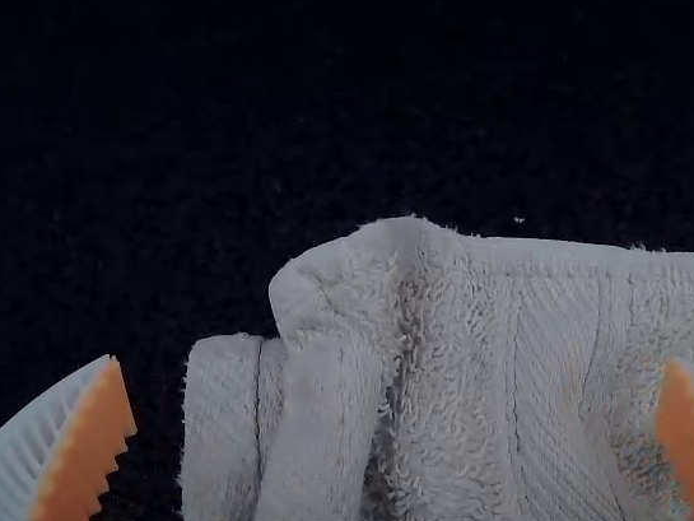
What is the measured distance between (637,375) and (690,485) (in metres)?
0.03

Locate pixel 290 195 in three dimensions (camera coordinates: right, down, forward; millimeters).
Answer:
(-14, -16, 168)

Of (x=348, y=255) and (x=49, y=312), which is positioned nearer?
(x=348, y=255)

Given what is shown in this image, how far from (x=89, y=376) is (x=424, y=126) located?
0.341 ft

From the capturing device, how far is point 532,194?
0.532ft

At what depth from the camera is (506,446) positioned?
115mm

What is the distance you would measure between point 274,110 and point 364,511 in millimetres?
109

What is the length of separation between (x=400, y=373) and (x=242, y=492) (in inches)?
1.38

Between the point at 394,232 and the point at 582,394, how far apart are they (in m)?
0.05

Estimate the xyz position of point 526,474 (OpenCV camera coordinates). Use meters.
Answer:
(0.031, 0.037, 0.114)

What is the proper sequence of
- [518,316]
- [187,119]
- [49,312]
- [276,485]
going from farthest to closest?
[187,119]
[49,312]
[518,316]
[276,485]

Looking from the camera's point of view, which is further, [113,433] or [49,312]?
[49,312]

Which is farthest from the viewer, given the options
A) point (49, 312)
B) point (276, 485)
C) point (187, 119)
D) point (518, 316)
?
point (187, 119)

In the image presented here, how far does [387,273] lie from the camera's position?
0.12 meters

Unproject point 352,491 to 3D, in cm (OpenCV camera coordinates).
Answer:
(0.0, 3.6, 10.5)

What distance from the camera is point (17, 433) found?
0.10m

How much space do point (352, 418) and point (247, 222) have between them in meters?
0.07

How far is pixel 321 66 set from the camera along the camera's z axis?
7.27 inches

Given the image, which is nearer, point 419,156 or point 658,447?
point 658,447

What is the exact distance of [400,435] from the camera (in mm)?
115

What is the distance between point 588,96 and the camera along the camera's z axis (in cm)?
17.4

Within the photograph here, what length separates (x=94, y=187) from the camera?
17.5 centimetres

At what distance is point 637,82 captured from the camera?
175 millimetres
